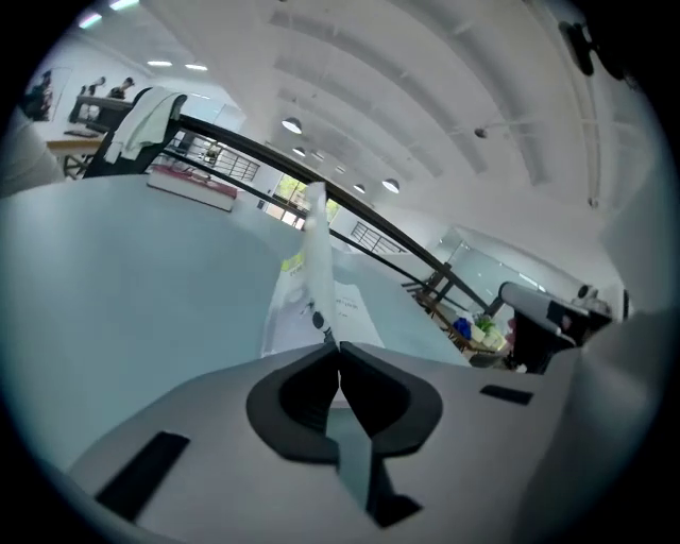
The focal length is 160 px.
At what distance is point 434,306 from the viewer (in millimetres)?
1026

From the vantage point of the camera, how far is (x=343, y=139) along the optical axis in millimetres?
4648

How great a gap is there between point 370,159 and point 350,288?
6339 mm

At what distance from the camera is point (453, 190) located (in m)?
3.680

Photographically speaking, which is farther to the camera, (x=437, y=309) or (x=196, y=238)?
(x=437, y=309)

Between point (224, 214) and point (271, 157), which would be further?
point (271, 157)

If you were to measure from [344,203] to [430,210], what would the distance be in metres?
4.575

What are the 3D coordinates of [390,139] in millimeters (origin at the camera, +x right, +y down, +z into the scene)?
(1481, -3712, 3755)

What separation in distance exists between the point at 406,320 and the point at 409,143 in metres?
5.059

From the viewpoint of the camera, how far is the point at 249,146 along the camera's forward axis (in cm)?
62.3

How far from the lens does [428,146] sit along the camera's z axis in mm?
3210

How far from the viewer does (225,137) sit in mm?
578

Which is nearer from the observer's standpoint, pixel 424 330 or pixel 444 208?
pixel 424 330

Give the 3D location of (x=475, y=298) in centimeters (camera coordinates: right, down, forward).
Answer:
(166.5, 35.8, 159.4)

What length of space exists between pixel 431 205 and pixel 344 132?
3675 mm

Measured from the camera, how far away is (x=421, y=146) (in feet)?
11.088

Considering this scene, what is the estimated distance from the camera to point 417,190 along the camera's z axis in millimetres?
4994

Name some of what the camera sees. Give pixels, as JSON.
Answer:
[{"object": "raised leaf", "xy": [316, 250]}]
